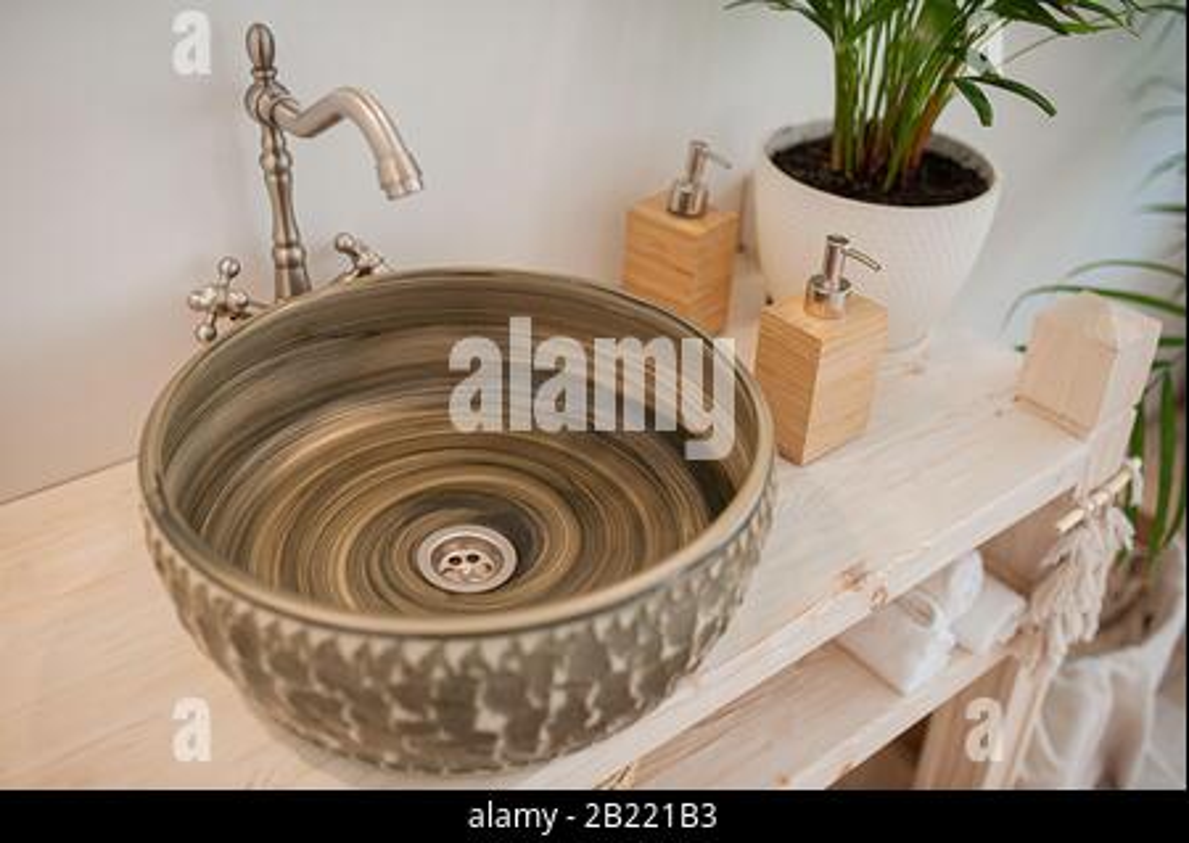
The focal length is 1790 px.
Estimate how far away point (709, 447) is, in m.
1.144
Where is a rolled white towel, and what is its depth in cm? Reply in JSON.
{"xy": [902, 643], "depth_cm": 135.6}
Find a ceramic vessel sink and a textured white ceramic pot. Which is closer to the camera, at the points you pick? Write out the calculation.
Ceramic vessel sink: at (442, 527), depth ≈ 114.1 cm
Textured white ceramic pot: at (878, 233), depth ≈ 129.1 cm
Depths: 114.1 < 129.1
Closer: ceramic vessel sink
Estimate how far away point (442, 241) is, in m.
1.320
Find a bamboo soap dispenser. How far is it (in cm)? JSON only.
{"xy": [823, 360], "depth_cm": 120.6}
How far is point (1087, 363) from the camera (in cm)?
129.3
